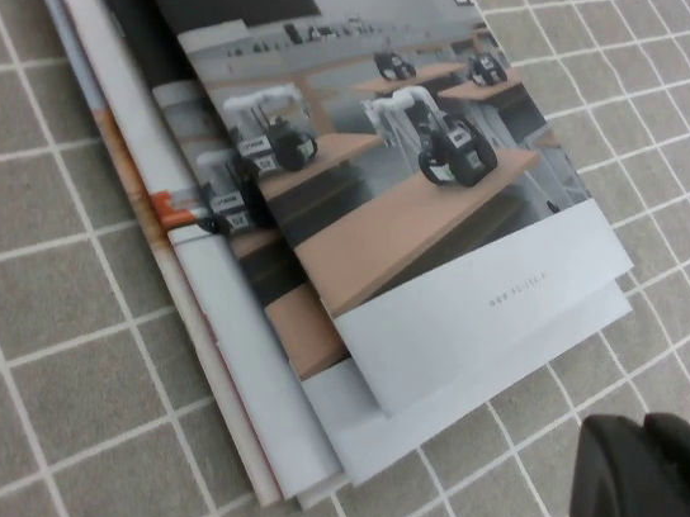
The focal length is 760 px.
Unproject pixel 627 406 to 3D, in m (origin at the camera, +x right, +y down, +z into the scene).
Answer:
(0.164, 0.086, 0.448)

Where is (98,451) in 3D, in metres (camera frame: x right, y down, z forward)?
(-0.096, 0.075, 0.296)

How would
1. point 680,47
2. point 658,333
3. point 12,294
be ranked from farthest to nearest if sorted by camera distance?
point 680,47
point 658,333
point 12,294

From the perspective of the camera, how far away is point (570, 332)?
41.3cm

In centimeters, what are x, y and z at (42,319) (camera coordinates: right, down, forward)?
(-12.2, 2.5, 30.9)

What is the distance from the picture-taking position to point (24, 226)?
1.060 ft

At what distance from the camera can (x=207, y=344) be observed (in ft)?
1.051

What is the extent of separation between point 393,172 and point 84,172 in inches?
5.61

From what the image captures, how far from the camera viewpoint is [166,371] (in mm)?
323

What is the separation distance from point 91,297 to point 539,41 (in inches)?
15.62

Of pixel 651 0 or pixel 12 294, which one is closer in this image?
pixel 12 294

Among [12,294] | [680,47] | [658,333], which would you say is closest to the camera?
[12,294]

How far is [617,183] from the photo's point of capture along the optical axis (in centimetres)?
54.2

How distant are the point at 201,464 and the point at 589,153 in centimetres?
36.0

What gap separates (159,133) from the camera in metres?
0.338

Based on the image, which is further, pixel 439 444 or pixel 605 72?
pixel 605 72

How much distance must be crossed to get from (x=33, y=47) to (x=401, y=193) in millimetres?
186

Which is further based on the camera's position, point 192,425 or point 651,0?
point 651,0

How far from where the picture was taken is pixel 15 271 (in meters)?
0.313

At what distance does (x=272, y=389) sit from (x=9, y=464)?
0.340 feet

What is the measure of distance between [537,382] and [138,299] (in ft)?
0.730

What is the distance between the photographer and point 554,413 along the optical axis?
42.0 centimetres

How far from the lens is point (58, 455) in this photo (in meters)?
0.289
